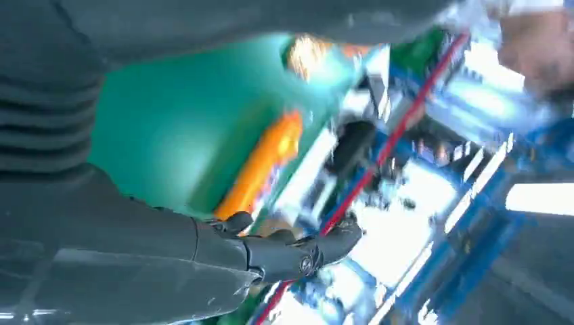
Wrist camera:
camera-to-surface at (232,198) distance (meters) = 0.574
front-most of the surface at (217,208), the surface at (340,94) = surface at (217,208)
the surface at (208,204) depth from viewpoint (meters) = 0.569
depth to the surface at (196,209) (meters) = 0.543
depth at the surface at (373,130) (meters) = 1.144
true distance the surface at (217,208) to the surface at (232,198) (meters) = 0.052
